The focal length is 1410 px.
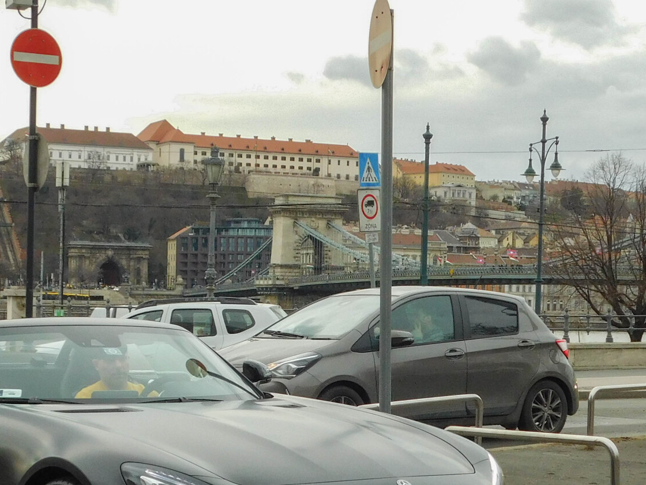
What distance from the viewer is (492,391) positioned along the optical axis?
42.7ft

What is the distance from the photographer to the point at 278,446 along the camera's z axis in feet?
17.0

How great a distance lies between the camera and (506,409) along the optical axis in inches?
515

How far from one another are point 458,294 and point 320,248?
59994 millimetres

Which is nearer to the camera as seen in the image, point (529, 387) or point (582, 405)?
point (529, 387)

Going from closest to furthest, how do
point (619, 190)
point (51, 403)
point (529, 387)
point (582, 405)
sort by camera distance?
point (51, 403) → point (529, 387) → point (582, 405) → point (619, 190)

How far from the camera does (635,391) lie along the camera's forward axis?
454 inches

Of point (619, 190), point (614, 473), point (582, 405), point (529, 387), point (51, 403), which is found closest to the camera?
point (51, 403)

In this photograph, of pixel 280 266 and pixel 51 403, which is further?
pixel 280 266

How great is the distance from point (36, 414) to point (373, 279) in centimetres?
1492

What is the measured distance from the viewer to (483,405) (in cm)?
1241

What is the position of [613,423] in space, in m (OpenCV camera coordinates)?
(3.48, 2.16, 16.79)

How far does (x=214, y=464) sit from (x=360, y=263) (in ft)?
244

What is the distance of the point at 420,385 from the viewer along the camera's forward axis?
12.6 metres

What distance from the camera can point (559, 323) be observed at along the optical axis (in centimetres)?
4619

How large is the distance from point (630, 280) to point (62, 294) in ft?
85.4

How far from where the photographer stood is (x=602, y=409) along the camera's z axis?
770 inches

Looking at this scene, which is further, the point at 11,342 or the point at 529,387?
the point at 529,387

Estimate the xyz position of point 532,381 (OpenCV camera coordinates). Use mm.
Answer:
(1977, 1311, 13313)

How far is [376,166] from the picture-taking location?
22481mm

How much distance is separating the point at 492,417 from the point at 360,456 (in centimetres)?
802

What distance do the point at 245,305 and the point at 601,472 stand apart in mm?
9831

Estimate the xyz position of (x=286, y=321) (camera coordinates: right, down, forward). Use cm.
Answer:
(-34, 76, 1347)
